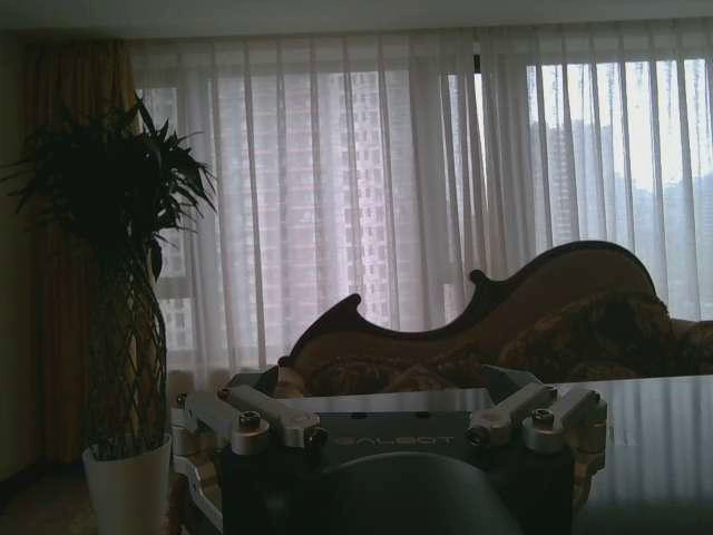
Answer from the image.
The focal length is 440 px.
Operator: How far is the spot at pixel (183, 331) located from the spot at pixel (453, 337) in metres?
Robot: 1.54 m or so.
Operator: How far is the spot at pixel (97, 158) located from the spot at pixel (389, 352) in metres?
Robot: 1.35 m or so.
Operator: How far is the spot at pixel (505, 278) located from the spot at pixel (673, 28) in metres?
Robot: 1.80 m or so.
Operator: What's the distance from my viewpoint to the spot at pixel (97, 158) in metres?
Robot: Roughly 1.61 m.
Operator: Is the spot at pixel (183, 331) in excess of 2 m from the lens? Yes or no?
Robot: Yes
